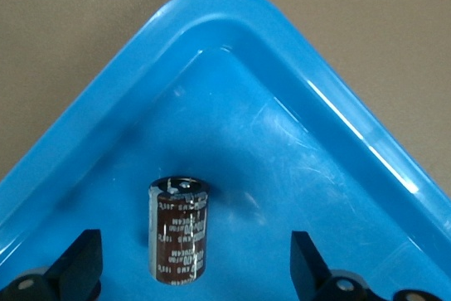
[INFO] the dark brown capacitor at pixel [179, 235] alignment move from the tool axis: left by 7mm / up by 13mm
